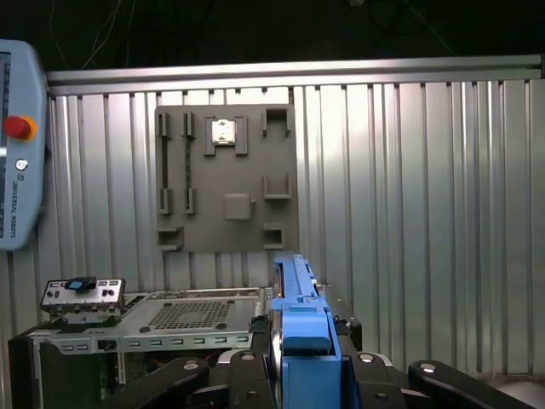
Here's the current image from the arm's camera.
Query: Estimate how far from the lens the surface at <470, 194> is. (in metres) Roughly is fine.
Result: Approximately 0.51 metres.
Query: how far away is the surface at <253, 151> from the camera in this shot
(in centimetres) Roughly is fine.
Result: 49 centimetres or so.
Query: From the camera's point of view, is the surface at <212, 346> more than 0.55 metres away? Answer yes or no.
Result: no
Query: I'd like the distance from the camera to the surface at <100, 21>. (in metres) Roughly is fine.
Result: 1.33 metres.
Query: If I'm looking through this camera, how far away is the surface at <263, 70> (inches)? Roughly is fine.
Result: Roughly 20 inches.
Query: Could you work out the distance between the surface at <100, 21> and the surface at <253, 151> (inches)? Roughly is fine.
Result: I'd say 49 inches.
